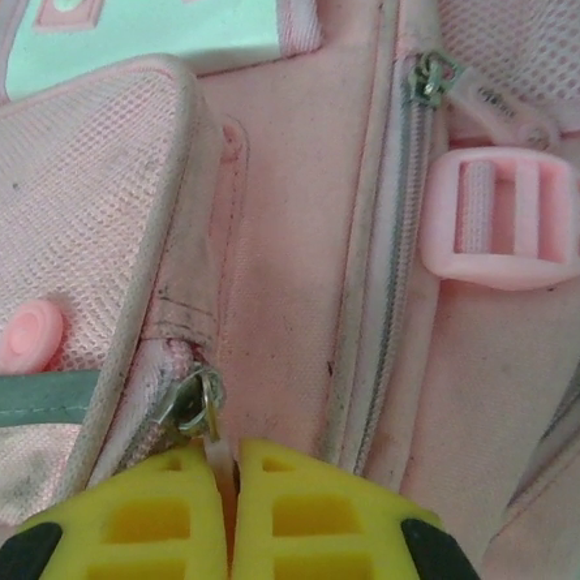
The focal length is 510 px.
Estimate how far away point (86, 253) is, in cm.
10.7
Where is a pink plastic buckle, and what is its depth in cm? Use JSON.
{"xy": [514, 220], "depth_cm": 12.0}
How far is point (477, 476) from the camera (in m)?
0.120
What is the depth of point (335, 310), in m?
0.115
